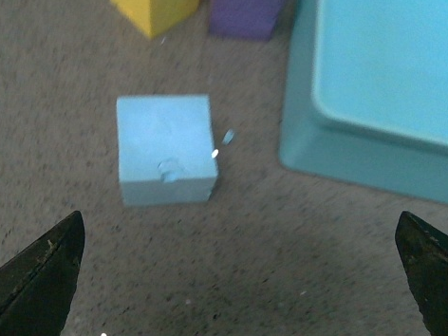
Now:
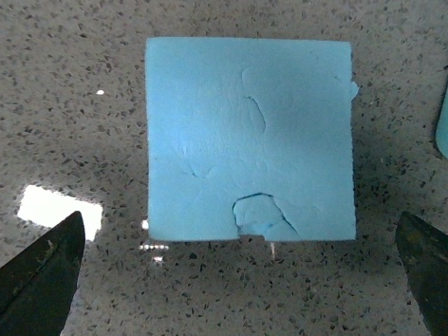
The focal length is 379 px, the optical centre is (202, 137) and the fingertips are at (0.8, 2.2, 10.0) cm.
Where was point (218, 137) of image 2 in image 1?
[150, 136]
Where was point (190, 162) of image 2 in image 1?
[138, 147]
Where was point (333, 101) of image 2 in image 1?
[202, 118]
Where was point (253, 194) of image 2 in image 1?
[168, 159]
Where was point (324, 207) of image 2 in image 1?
[200, 161]
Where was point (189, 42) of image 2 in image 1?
[136, 98]
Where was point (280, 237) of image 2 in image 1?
[181, 177]
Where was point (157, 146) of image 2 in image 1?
[122, 140]
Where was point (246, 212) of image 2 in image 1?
[165, 167]
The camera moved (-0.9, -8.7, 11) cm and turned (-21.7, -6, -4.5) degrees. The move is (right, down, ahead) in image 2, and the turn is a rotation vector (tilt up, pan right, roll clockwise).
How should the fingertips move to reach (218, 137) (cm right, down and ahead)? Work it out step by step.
Match in image 1: (150, 136)
Lens distortion: small
Corrected for the turn = (150, 136) rotated by (21.7, 6, 4.5) degrees = (194, -17)
Disparity in y = -17 − 137 = -154 px
Pixels from centre = -17 − 137 = -154 px
Depth = (focal length × move down − pixels from centre × move ahead) / disparity = (379 × (-8.7) − (-154) × 11) / (-154) = (-3297.3 − (-1694)) / (-154) = -1603.3 / (-154) = 10.4 cm
Right of the camera = (x − centre x) × depth / focal length = (218 − 202) × 10.4 / 379 = 0.4 cm
Down from the camera = (y − centre y) × depth / focal length = (137 − 137) × 10.4 / 379 = 0.0 cm
Offset = (right, down, depth) − fingertips = (0.4, 0.0, 10.4) − (0.8, 2.2, 10.0) = (-0.4, -2.2, 0.4) cm
Is that point where the fingertips would close? no
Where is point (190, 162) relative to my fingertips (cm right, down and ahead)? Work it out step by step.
Match in image 1: (138, 147)
Lens distortion: small
Corrected for the turn = (138, 147) rotated by (21.7, 6, 4.5) degrees = (181, -5)
Disparity in y = -5 − 162 = -167 px
Pixels from centre = -5 − 137 = -142 px
Depth = (focal length × move down − pixels from centre × move ahead) / disparity = (379 × (-8.7) − (-142) × 11) / (-167) = (-3297.3 − (-1562)) / (-167) = -1735.3 / (-167) = 10.4 cm
Right of the camera = (x − centre x) × depth / focal length = (190 − 202) × 10.4 / 379 = -0.3 cm
Down from the camera = (y − centre y) × depth / focal length = (162 − 137) × 10.4 / 379 = 0.7 cm
Offset = (right, down, depth) − fingertips = (-0.3, 0.7, 10.4) − (0.8, 2.2, 10.0) = (-1.1, -1.5, 0.4) cm
Is that point where the fingertips would close? maybe
